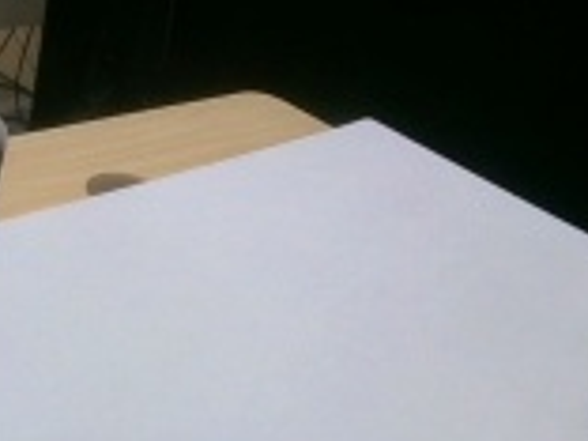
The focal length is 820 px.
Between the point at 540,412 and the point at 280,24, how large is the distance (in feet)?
3.627

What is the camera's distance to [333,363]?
372mm

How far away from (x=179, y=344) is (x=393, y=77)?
3.332 ft

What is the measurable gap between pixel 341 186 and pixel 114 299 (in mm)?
224

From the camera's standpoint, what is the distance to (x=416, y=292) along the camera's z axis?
0.455m

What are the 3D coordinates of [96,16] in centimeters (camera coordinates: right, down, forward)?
(-35.1, -36.2, 142.0)

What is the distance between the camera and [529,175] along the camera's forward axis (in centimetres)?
120.1

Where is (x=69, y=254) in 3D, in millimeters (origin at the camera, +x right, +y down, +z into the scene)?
(-106, 16, 373)

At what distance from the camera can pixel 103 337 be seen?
13.03 inches

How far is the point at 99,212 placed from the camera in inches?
16.30

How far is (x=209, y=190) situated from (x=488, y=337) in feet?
0.559

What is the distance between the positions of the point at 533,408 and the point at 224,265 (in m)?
0.157

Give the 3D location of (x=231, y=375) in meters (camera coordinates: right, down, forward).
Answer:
(-0.027, 0.064, 0.340)

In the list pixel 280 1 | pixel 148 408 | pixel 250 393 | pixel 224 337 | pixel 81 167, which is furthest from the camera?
pixel 280 1

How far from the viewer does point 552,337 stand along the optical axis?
0.460 m

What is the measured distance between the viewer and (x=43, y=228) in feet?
1.261

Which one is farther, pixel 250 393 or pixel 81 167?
pixel 81 167

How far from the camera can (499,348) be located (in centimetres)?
43.2

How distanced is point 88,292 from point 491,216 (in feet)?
1.031

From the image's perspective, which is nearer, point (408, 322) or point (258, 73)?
point (408, 322)

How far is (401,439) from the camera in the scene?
13.50 inches

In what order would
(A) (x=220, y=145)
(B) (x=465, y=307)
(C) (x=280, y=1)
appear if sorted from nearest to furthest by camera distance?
1. (B) (x=465, y=307)
2. (A) (x=220, y=145)
3. (C) (x=280, y=1)

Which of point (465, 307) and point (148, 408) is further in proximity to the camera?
point (465, 307)
